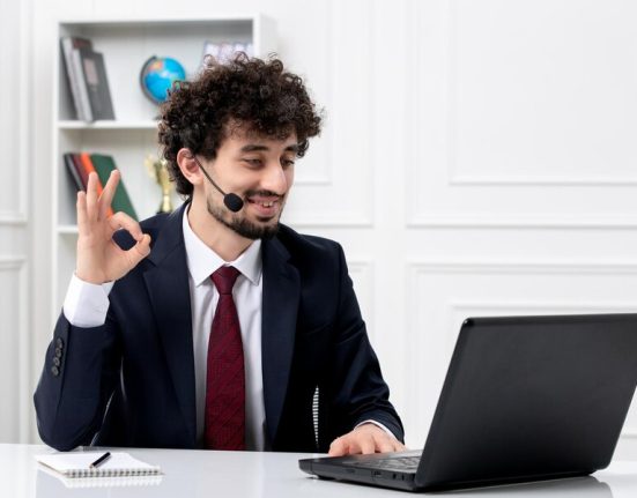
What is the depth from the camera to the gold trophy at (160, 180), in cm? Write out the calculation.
Edge pixels: (152, 155), (168, 212)
Real span parallel to the image plane: about 22.0 cm
Apparent span = sqrt((168 - 152)^2 + (212 - 155)^2) = 59 px
Focal length: about 1130 px
Distance = focal length * real span / apparent span = 1130 * 22.0 / 59 = 421.4 cm
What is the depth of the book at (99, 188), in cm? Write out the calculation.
Edge pixels: (79, 154), (110, 216)
Real span parallel to the image plane: about 25.6 cm
Apparent span = sqrt((110 - 79)^2 + (216 - 154)^2) = 69 px
Distance = focal length * real span / apparent span = 1130 * 25.6 / 69 = 419.2 cm
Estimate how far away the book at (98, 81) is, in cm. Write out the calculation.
Edge pixels: (87, 50), (101, 120)
Real span parallel to the image plane: about 27.0 cm
Apparent span = sqrt((101 - 87)^2 + (120 - 50)^2) = 71 px
Distance = focal length * real span / apparent span = 1130 * 27.0 / 71 = 429.7 cm
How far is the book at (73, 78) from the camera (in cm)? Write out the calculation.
Edge pixels: (77, 36), (77, 119)
Real span parallel to the image plane: about 30.5 cm
Apparent span = 119 - 36 = 83 px
Distance = focal length * real span / apparent span = 1130 * 30.5 / 83 = 415.2 cm
